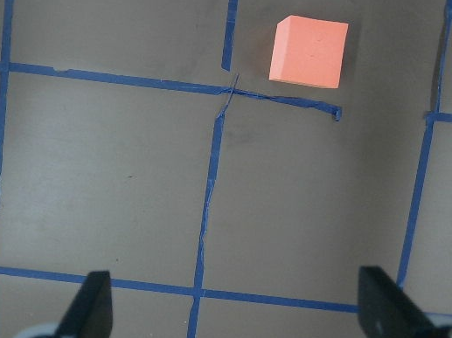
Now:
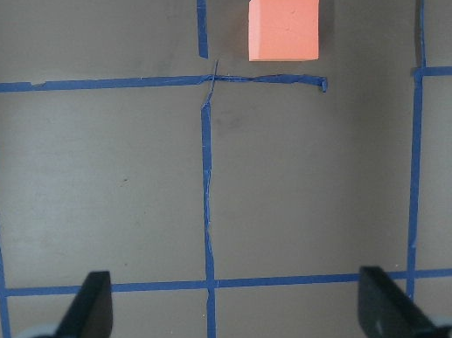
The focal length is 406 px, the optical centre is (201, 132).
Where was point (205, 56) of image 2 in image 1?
[227, 68]
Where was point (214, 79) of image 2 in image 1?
[232, 92]
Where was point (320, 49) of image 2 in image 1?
[340, 79]
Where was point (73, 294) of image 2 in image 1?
[62, 284]
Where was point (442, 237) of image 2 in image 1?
[431, 281]
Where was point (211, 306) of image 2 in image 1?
[194, 314]
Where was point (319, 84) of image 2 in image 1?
[333, 112]
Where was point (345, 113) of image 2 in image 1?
[354, 145]
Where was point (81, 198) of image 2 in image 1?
[84, 188]
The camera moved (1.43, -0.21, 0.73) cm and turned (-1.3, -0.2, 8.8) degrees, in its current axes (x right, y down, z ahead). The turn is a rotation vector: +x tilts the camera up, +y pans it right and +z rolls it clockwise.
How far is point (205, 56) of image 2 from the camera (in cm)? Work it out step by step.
In image 1: (227, 68)
Lens distortion: small
Corrected for the turn = (227, 68) rotated by (1.3, 0.2, -8.8) degrees = (218, 55)
Shift in x = 218 - 205 = 13 px
Pixels from centre = 218 - 201 = 17 px
Depth = (focal length · move right - pixels from centre · move ahead) / shift = (406 · 1.43 - 17 · 0.73) / 13 = (580.58 - 12.41) / 13 = 568.17 / 13 = 43.7 cm
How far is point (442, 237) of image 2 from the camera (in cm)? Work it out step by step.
In image 1: (431, 281)
Lens distortion: small
Corrected for the turn = (431, 281) rotated by (1.3, 0.2, -8.8) degrees = (451, 234)
Shift in x = 451 - 442 = 9 px, too small to triangulate
Depth by eye ≈ 48.0 cm
